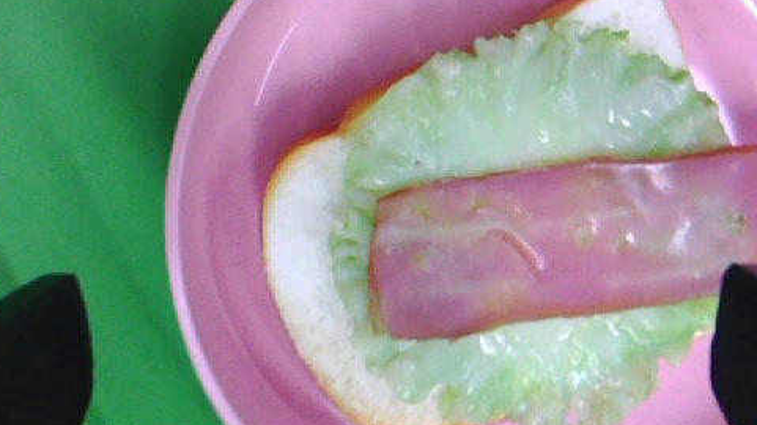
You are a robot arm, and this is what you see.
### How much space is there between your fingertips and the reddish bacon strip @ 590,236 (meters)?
My estimate: 0.104 meters.

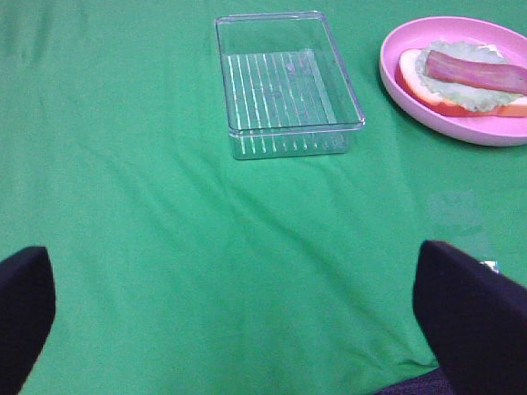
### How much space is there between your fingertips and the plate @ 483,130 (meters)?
My estimate: 0.420 meters.

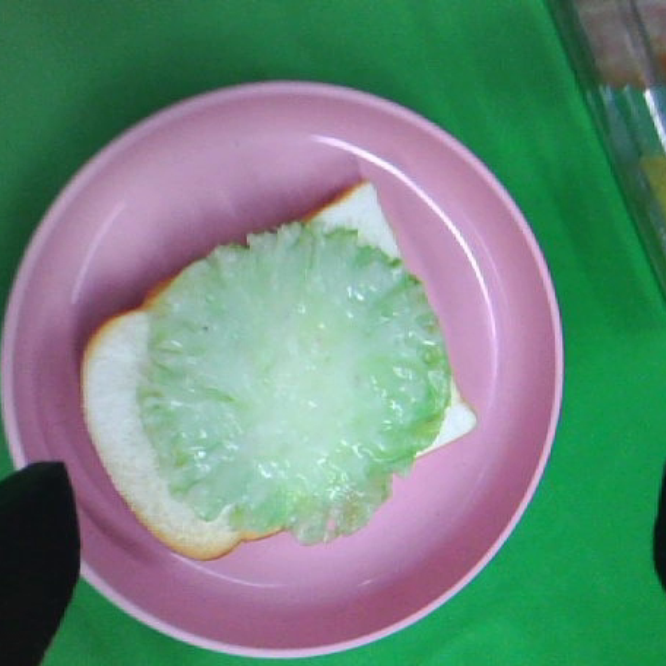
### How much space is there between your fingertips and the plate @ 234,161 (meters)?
My estimate: 0.184 meters.

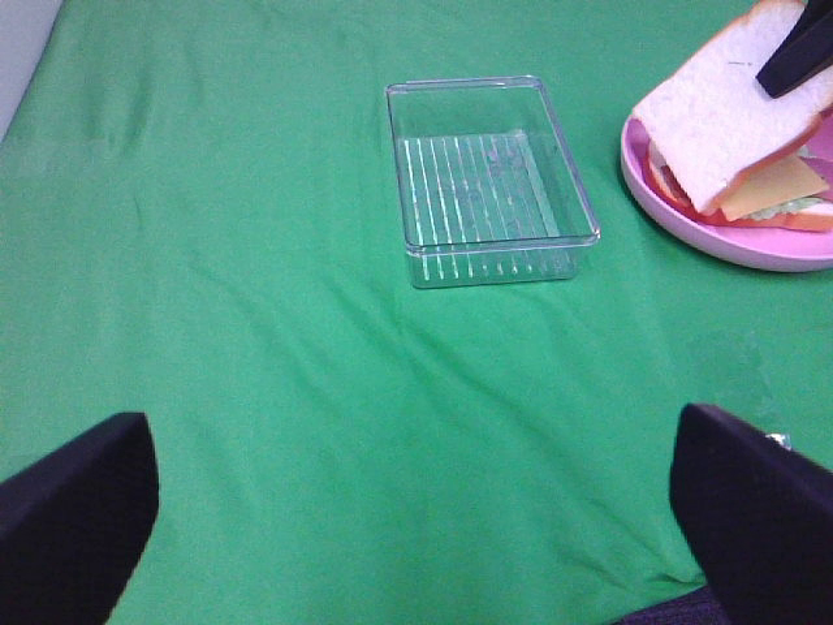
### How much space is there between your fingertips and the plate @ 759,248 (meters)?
My estimate: 0.418 meters.

